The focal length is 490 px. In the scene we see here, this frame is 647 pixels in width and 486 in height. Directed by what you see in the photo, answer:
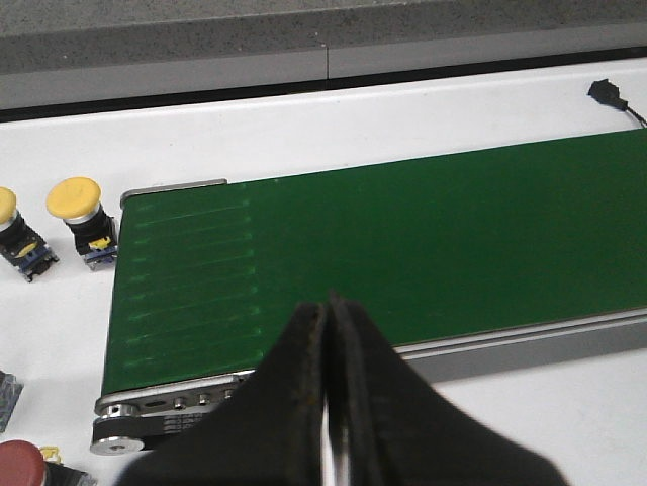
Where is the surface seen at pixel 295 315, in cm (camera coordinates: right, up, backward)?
(-0.6, -2.1, -11.1)

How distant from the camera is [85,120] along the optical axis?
528 millimetres

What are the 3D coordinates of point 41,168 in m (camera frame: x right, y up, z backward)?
(-0.274, 0.050, -0.485)

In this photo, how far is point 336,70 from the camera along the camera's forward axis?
0.547m

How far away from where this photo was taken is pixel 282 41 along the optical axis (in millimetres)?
502

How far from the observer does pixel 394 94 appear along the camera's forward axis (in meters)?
0.549

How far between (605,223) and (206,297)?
0.909ft

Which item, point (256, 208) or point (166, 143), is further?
point (166, 143)

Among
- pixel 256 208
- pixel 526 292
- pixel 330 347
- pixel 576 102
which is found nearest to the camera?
pixel 330 347

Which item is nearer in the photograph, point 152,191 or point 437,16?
point 152,191

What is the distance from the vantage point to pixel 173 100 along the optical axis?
54.5cm

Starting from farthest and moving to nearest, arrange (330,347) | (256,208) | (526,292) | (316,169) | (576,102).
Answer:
1. (576,102)
2. (316,169)
3. (256,208)
4. (526,292)
5. (330,347)

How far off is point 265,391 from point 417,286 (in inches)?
10.01

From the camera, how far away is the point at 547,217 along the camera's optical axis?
1.158ft

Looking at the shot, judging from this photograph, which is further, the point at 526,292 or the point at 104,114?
the point at 104,114

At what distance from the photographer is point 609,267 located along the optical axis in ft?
1.072

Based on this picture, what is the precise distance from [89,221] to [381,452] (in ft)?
1.182

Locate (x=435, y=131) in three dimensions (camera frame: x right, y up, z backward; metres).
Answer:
(0.114, 0.092, -0.512)

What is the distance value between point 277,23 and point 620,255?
35.7 centimetres

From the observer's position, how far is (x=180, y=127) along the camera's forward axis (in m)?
0.521

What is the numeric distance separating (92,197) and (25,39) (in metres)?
0.205

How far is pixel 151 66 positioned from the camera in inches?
19.92

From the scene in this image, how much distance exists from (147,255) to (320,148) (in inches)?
8.73
